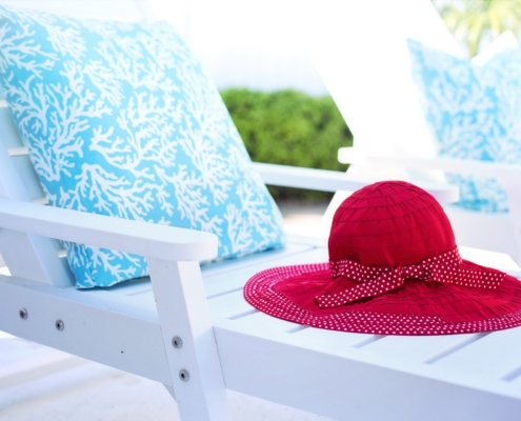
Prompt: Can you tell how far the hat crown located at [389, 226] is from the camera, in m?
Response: Estimated at 1.683 meters.

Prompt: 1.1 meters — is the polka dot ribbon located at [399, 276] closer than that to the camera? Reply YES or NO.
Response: NO

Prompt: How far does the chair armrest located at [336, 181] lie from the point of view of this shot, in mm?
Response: Approximately 2195 millimeters.

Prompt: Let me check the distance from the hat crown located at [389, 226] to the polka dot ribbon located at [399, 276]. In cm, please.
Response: 7.1 centimeters

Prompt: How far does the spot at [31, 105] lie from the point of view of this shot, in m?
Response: The camera is 1.905 meters from the spot at [31, 105].

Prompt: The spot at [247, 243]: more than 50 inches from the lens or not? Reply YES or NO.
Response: YES

